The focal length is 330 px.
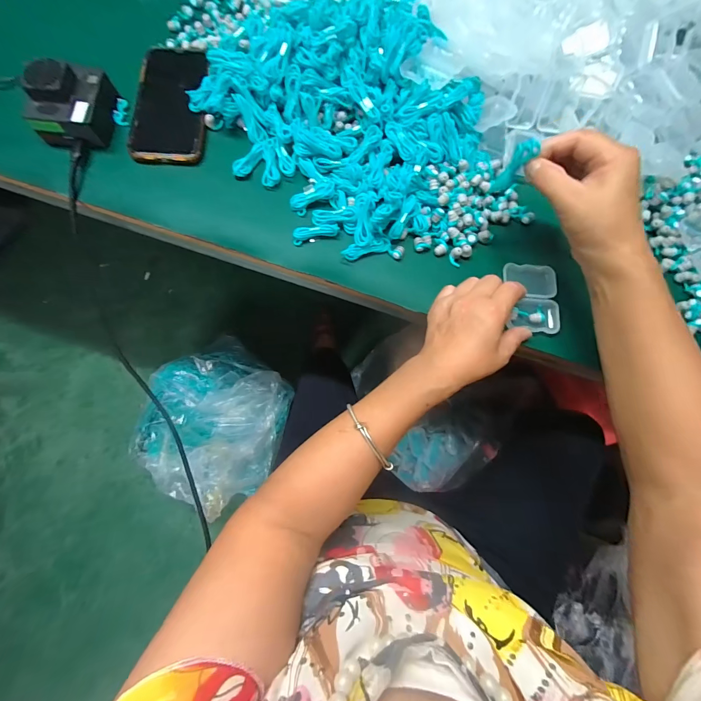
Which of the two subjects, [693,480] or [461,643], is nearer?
[461,643]

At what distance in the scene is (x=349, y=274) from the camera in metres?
0.362

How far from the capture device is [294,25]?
356 mm

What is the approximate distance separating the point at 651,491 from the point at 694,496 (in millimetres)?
30

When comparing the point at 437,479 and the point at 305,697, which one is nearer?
the point at 305,697

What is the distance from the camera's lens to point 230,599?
0.661 feet

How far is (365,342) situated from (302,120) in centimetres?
88.7

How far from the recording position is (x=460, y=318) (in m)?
0.308

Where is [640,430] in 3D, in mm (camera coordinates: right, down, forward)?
(236, 65, 270)

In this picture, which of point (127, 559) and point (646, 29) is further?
point (127, 559)

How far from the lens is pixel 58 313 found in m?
1.010

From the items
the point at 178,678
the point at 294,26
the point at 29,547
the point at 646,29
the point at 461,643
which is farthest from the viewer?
the point at 29,547

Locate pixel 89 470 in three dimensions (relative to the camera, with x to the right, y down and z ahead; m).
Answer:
(-0.733, 0.336, 0.931)

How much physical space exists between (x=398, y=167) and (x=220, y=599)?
418mm

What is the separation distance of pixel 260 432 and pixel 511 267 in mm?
650

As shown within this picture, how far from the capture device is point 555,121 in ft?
1.321

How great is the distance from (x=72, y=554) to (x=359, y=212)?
121.2cm

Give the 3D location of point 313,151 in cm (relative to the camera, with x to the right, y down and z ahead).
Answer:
(-4.2, -22.4, 37.2)

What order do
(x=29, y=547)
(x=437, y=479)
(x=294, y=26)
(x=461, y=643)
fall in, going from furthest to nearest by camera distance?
1. (x=29, y=547)
2. (x=437, y=479)
3. (x=294, y=26)
4. (x=461, y=643)

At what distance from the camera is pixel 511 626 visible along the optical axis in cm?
24.0

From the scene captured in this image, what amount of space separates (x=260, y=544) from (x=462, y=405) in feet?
1.893

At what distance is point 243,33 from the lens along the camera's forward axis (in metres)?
0.372

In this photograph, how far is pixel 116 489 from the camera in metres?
0.932
